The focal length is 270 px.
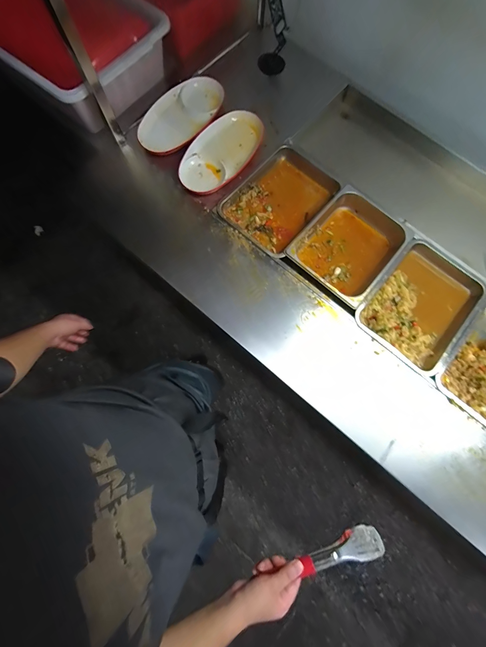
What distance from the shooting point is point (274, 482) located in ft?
4.384

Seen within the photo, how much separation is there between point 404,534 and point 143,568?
1.507m

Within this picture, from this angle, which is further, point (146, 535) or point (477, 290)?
point (477, 290)

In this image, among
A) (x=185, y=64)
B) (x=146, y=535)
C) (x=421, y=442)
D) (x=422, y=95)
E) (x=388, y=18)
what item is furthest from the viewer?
(x=422, y=95)

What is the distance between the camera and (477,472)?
66.6 cm

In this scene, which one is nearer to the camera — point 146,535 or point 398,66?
point 146,535

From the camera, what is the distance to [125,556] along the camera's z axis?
0.829ft

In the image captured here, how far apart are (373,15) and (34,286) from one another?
82.45 inches

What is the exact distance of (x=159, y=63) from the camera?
85.5cm

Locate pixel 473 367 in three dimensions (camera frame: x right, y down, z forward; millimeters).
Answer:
(618, 117, 734)

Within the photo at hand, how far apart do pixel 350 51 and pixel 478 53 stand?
20.16 inches

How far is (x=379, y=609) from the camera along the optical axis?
3.954ft

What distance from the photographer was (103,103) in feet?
2.638

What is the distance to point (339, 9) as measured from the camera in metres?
1.146

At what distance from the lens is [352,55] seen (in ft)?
4.005

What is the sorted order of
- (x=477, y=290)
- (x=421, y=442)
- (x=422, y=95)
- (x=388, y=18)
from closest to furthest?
(x=421, y=442) → (x=477, y=290) → (x=388, y=18) → (x=422, y=95)

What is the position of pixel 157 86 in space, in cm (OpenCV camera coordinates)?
(-27.6, -77.2, 89.1)

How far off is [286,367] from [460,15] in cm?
153.1

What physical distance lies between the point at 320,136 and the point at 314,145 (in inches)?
1.42

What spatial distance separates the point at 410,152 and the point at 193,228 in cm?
82.5

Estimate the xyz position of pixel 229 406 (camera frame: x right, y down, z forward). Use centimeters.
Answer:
(-7.1, 42.5, 140.1)

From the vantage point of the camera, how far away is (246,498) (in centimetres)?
130.8

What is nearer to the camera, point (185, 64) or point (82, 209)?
point (185, 64)
